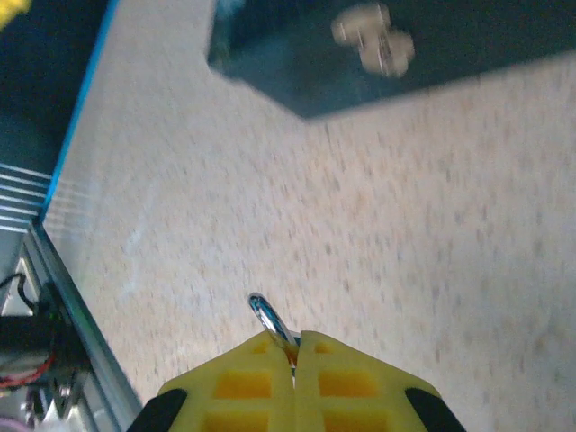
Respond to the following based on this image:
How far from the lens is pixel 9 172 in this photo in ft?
1.981

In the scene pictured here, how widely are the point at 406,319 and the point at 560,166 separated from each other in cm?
8.8

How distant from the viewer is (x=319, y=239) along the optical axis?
204 millimetres

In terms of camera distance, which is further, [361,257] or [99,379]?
[99,379]

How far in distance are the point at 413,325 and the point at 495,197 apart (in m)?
0.066

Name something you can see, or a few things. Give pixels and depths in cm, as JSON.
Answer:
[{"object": "pale clasp", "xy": [374, 40], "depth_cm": 14.1}]

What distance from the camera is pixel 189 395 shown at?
0.062m

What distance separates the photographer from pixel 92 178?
0.479 m

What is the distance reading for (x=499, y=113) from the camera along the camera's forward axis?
153mm

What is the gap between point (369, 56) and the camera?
152 mm

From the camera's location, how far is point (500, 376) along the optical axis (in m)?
0.134

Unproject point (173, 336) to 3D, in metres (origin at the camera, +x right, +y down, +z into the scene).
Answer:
(-0.093, 0.093, 0.281)

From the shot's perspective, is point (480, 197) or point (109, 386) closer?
point (480, 197)

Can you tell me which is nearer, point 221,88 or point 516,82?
point 516,82

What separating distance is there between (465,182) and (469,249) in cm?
3.0

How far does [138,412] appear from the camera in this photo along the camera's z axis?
293 mm

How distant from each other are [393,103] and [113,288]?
1.081ft

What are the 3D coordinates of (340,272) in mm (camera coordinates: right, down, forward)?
(28, 28, 191)
